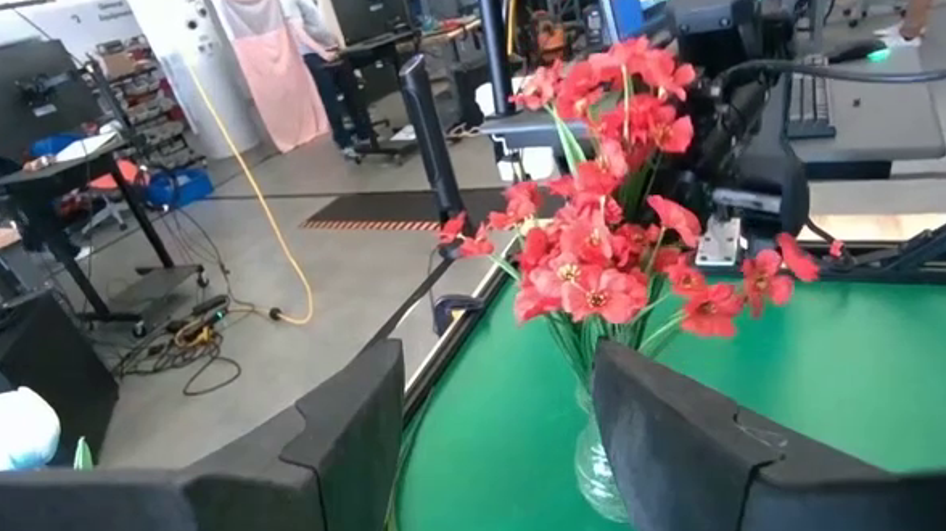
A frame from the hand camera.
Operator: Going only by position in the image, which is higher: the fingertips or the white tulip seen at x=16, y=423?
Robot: the fingertips
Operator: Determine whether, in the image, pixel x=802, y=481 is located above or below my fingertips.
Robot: below
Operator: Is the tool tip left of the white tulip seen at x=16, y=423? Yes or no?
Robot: no
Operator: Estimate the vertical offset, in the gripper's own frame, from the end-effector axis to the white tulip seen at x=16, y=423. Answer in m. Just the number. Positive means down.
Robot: 0.122
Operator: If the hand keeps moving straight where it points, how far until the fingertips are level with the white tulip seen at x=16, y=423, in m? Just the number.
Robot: 0.143
